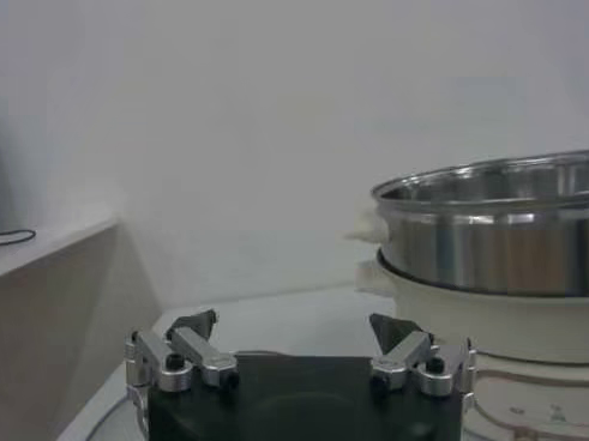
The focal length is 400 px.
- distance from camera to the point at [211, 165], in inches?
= 29.9
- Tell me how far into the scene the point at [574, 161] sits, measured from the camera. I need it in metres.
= 0.486
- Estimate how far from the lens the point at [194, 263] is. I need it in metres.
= 0.790
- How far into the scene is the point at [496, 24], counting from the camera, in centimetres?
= 68.9
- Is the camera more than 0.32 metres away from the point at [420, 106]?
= yes
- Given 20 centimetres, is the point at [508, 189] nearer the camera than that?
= no
